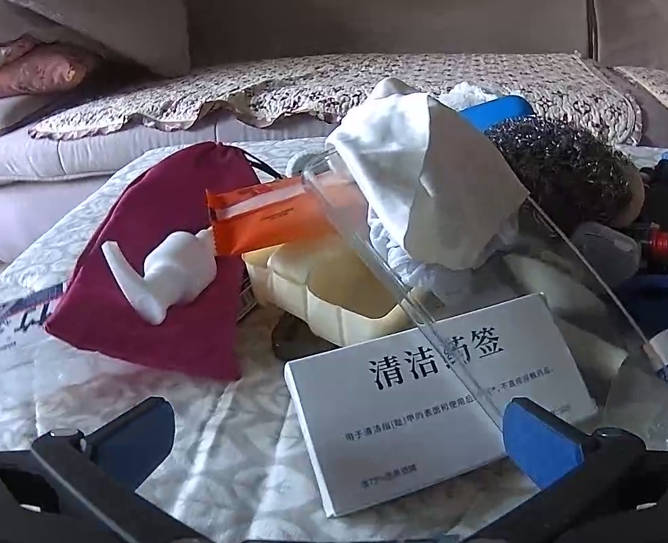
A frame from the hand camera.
the depth at the spot at (x=330, y=462)?
Options: 13.2 cm | 18.5 cm | 9.4 cm | 6.7 cm
13.2 cm
How far into the scene is the spot at (x=288, y=250), counting from the camera?
Options: 18.2 cm | 32.3 cm
18.2 cm
Pick the farther one: the spot at (x=233, y=251) or the spot at (x=413, y=351).
Options: the spot at (x=233, y=251) | the spot at (x=413, y=351)
the spot at (x=233, y=251)
Please determine whether the spot at (x=324, y=25) is closer to the camera than the spot at (x=614, y=89).
Options: Yes | No
No
I want to know how far the spot at (x=614, y=89) is from the spot at (x=288, y=250).
Options: 129.5 cm | 81.2 cm
81.2 cm
What's the camera's distance to the spot at (x=441, y=189)?
Options: 8.2 cm | 14.8 cm | 26.8 cm | 4.5 cm
14.8 cm
